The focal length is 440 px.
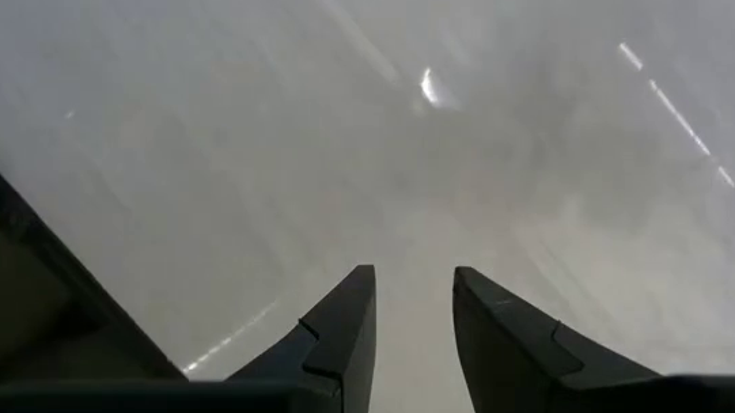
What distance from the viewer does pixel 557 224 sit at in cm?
16.4

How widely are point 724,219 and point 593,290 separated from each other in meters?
0.049

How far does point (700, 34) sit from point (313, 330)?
15.0 cm

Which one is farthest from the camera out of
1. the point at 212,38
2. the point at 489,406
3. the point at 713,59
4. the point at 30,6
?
the point at 30,6

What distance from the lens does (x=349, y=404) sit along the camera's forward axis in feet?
0.218

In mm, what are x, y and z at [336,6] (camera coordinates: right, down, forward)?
(-11, -74, 167)

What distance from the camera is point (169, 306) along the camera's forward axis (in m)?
0.232

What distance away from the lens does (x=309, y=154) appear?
0.186m

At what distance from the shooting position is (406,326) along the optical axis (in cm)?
19.4

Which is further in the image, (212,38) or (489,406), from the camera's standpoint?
(212,38)

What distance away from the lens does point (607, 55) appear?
0.145 m

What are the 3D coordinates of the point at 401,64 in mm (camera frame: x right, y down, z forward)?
(13, -53, 166)

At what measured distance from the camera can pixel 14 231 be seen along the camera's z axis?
0.239 meters

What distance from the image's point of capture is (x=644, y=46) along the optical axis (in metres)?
0.141

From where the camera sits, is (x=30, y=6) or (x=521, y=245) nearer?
(x=521, y=245)

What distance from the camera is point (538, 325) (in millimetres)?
73

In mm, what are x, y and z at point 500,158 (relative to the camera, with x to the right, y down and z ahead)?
(50, -18, 164)

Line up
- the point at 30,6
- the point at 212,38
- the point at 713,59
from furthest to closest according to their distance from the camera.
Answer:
the point at 30,6 > the point at 212,38 > the point at 713,59

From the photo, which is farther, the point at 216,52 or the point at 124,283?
the point at 124,283

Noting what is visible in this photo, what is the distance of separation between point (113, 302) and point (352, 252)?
14.4cm

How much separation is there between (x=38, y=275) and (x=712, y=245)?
315 millimetres

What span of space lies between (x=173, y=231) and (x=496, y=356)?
18.3cm
